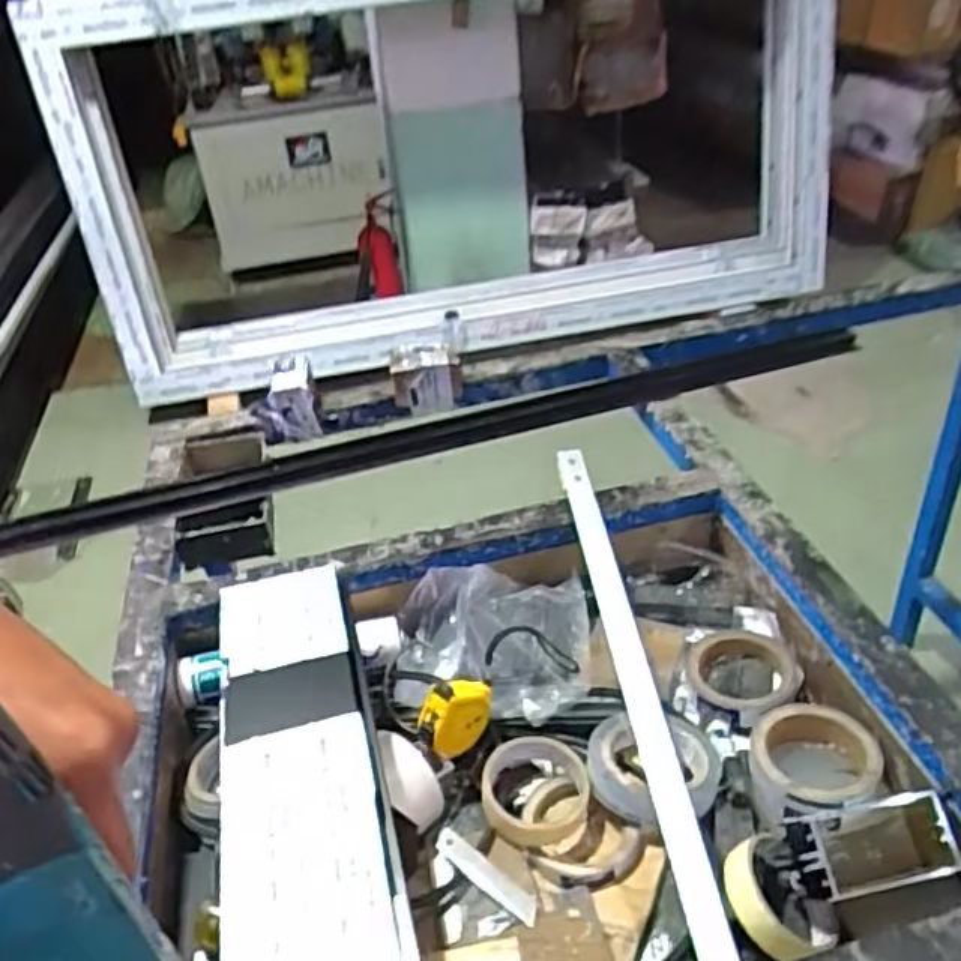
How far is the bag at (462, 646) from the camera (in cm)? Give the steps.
Opposite edges: (398, 654), (590, 654)
Real span ≈ 18.4 cm
Span in pixels = 590 - 398 = 192 px
Focal length ≈ 850 px
Distance from the camera = focal length × real span / span in pixels = 850 × 18.4 / 192 = 81.5 cm
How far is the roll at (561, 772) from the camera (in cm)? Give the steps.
Opposite edges: (535, 736), (535, 849)
Real span ≈ 9.3 cm
Span in pixels = 849 - 736 = 113 px
Distance from the camera = focal length × real span / span in pixels = 850 × 9.3 / 113 = 70.0 cm
